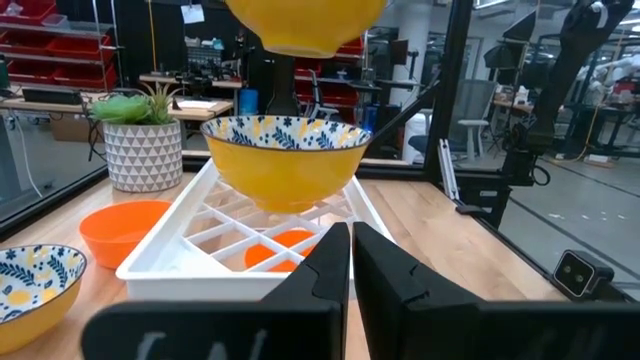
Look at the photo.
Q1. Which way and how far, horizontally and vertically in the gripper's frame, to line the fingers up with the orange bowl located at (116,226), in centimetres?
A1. left: 28.8 centimetres, down: 14.6 centimetres

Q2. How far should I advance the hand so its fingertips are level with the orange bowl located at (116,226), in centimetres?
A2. 28.8 centimetres

